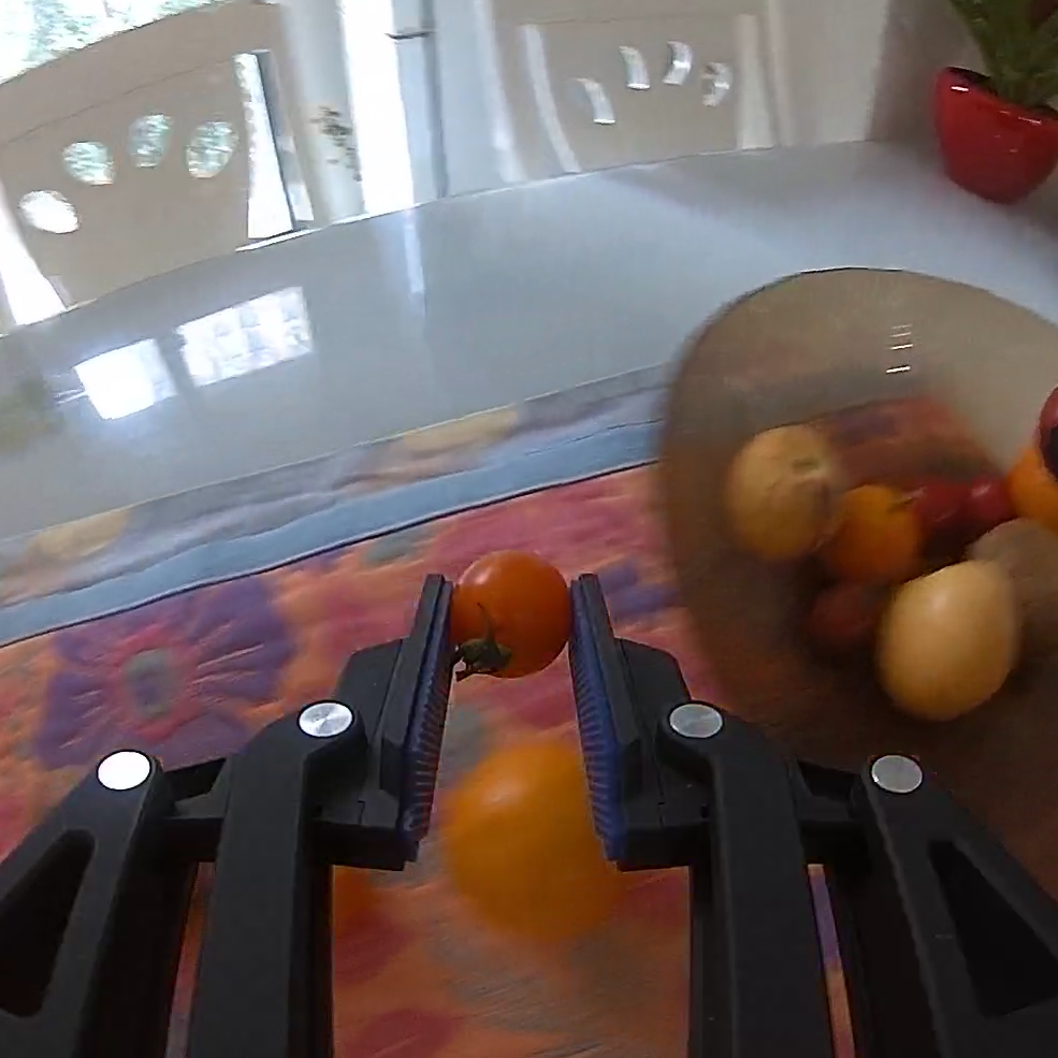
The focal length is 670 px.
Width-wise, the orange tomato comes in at 21 mm.
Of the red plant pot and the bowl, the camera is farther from the red plant pot.
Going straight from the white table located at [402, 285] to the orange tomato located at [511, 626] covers 327 mm.
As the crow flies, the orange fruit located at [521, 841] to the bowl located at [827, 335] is 238 mm.
